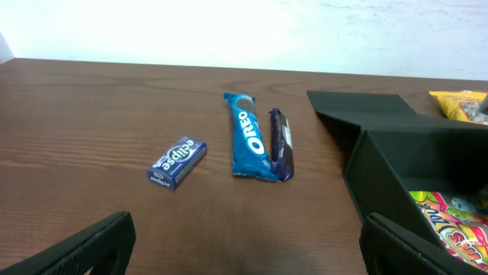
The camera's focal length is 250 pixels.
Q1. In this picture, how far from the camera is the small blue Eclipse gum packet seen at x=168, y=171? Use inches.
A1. The depth is 11.6 in.

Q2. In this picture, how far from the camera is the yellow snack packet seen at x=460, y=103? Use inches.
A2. The depth is 17.8 in.

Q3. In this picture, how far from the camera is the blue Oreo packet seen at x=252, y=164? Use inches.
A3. The depth is 11.8 in.

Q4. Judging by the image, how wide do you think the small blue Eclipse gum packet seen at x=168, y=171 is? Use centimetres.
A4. 3.8 cm

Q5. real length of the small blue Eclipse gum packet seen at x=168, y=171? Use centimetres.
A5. I'd say 7.7 cm.

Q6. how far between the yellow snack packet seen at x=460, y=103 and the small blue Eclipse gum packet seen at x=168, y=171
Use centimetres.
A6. They're about 52.1 cm apart.

